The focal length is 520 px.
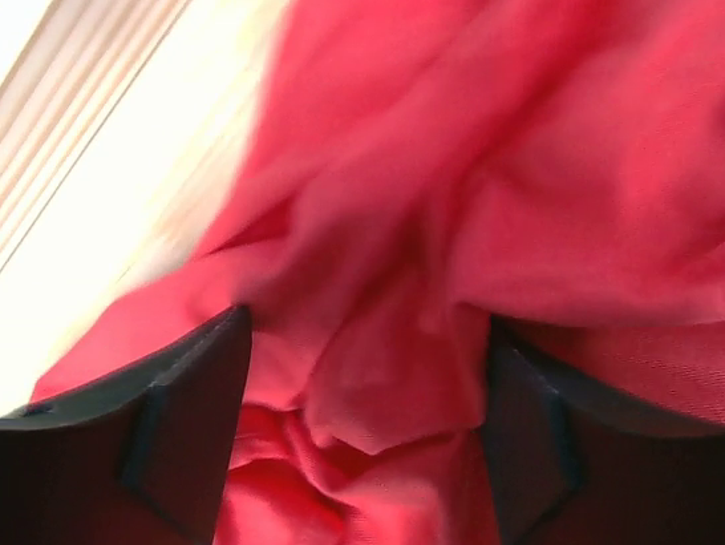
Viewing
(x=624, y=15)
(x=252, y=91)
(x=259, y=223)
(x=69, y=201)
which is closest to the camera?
(x=624, y=15)

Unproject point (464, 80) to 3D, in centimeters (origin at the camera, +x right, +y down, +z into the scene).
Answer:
(2.2, -4.2, 11.3)

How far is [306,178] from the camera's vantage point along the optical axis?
127mm

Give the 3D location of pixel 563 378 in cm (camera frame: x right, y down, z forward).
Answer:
(3.7, 1.9, 9.4)

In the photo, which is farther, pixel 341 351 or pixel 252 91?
pixel 252 91

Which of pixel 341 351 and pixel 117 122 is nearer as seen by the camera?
pixel 341 351

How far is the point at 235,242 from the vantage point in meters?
0.140

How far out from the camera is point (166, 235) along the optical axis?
0.636 ft

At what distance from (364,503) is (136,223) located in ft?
0.428

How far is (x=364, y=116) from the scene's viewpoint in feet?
0.407

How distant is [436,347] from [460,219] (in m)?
0.032

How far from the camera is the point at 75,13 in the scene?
146mm

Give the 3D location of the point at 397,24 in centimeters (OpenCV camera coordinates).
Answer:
(0.8, -5.8, 12.0)

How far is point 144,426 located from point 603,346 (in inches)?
3.85

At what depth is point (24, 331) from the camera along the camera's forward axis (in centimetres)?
22.1

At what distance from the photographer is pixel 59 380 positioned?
0.600ft

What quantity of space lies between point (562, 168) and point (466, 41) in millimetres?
35

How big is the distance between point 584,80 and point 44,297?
21.5cm

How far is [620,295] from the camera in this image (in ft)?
0.366

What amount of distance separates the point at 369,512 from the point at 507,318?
6.7 cm

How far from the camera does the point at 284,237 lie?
13.3 centimetres

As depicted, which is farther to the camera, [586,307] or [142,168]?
[142,168]

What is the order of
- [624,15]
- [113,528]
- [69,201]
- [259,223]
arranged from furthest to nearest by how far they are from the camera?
[69,201] → [259,223] → [624,15] → [113,528]
